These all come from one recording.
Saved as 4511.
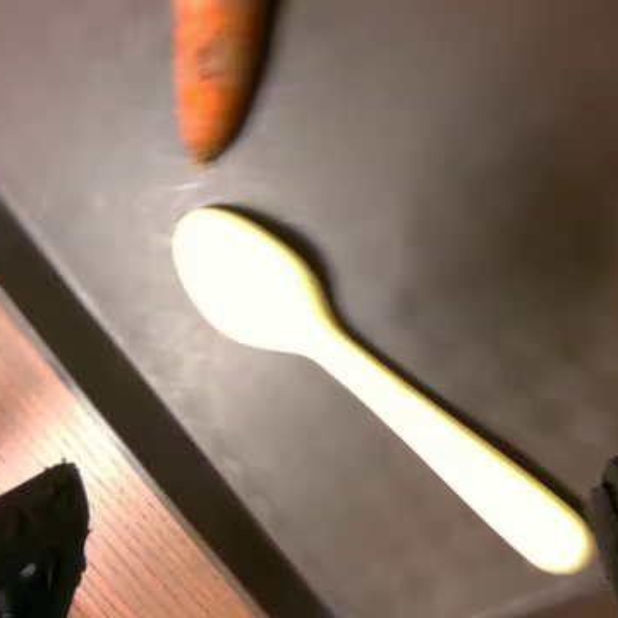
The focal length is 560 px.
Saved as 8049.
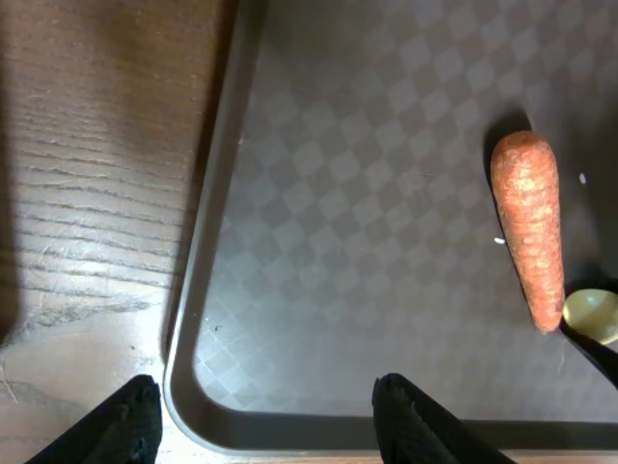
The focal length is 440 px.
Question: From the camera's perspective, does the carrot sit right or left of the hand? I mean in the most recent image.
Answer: Right.

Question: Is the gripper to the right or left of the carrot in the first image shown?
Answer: Right.

